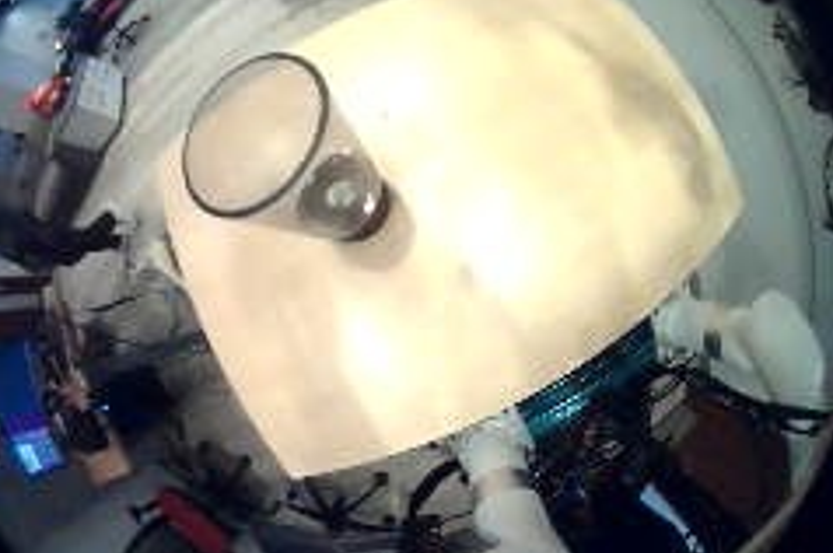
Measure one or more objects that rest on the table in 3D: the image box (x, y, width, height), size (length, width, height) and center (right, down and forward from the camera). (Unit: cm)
1. clear drinking glass: [182, 52, 206, 190]; [13.7, 12.2, 25.3]; [-10.4, -9.8, 25.1] cm

